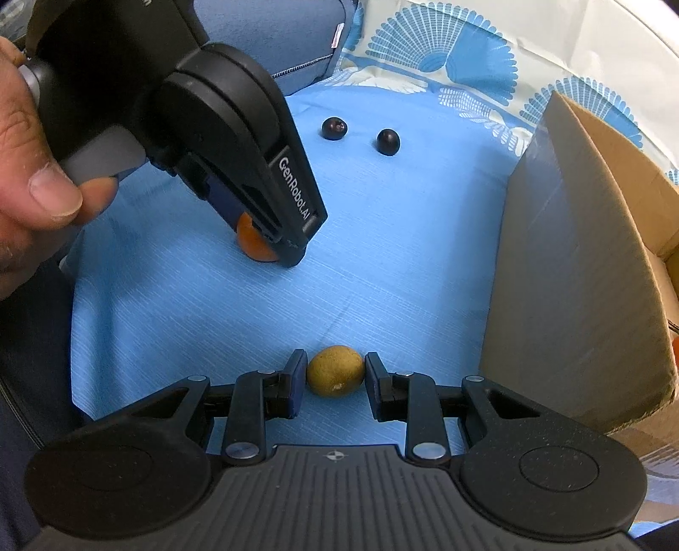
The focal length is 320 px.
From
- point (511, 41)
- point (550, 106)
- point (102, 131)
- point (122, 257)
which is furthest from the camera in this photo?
point (511, 41)

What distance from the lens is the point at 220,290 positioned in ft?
0.632

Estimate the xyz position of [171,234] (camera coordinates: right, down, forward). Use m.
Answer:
(-0.121, -0.037, 0.211)

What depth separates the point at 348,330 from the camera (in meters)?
0.190

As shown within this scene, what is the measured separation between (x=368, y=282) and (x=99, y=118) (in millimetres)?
182

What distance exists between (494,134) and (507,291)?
31.6 centimetres

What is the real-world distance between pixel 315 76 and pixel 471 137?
0.275 m

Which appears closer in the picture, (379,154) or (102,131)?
(102,131)

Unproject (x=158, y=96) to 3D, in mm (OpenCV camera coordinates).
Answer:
(-50, -54, 68)

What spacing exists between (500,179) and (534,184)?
0.389 ft

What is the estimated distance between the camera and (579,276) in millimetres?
112

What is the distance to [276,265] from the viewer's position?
0.210 meters

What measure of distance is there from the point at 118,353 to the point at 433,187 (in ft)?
0.985

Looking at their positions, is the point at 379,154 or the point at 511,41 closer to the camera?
the point at 379,154

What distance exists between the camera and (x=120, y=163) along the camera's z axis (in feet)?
0.288

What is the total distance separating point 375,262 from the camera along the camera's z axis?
0.225m

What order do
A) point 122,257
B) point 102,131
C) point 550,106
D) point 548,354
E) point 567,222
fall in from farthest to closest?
point 550,106 → point 122,257 → point 567,222 → point 548,354 → point 102,131

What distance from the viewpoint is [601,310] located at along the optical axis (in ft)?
0.286

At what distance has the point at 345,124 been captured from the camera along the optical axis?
311mm

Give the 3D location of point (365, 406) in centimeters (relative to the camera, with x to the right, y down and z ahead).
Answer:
(1.6, 6.6, 16.2)

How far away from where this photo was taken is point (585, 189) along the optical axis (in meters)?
0.126

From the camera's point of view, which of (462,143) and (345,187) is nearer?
(345,187)
